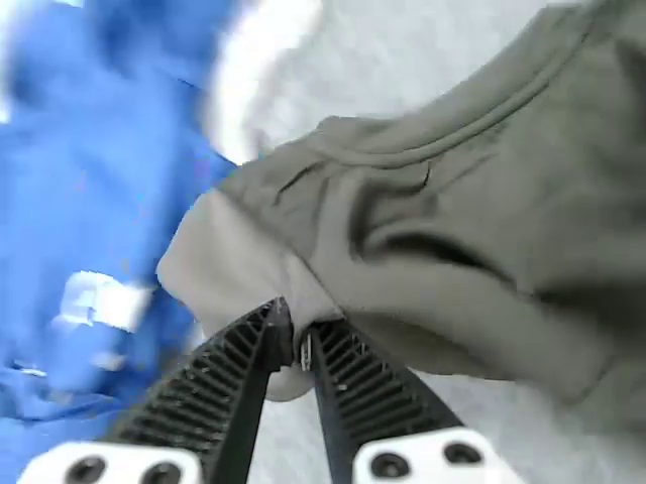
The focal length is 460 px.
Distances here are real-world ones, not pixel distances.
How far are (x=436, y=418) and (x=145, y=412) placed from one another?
5.4 cm

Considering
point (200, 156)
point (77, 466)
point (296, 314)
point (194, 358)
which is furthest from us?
point (200, 156)

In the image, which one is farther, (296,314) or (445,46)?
(445,46)

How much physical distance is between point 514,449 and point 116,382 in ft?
0.713

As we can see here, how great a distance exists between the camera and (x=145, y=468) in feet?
0.227

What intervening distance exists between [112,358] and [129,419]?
174 mm

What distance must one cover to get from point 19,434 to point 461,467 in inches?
9.53

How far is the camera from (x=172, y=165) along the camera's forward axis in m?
0.242

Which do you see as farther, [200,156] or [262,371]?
[200,156]

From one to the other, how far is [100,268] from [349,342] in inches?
7.28

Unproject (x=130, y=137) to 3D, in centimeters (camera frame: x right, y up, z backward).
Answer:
(-9.7, 5.4, -24.9)

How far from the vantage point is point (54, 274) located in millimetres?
254

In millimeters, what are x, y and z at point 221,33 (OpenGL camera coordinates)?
(-50, 114, -260)

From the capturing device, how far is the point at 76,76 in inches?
10.11

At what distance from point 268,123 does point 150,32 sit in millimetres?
80

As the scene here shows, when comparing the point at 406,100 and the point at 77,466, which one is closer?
the point at 77,466

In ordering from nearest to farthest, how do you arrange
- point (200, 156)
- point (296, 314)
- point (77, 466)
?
1. point (77, 466)
2. point (296, 314)
3. point (200, 156)

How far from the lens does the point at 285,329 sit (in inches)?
4.75

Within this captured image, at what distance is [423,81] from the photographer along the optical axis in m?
0.279

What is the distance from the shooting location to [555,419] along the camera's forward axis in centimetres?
25.0

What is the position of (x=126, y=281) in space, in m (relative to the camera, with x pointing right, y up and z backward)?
(-0.097, -0.024, -0.244)

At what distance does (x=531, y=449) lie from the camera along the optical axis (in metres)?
0.251

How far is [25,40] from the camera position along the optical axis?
25.8cm
